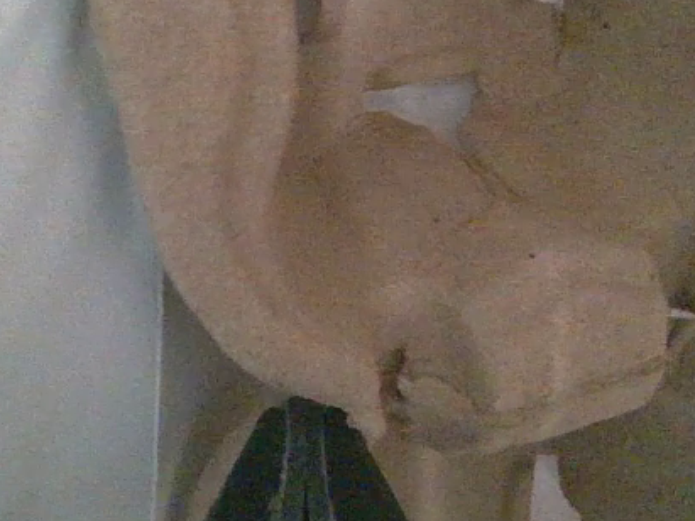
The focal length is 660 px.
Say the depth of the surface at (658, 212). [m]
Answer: 0.12 m
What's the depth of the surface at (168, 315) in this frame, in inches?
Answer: 5 in
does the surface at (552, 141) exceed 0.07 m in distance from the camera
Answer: yes
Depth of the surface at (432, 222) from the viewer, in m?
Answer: 0.10 m
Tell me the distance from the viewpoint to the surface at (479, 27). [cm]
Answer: 12 cm
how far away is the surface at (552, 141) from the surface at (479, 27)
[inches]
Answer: 1 in
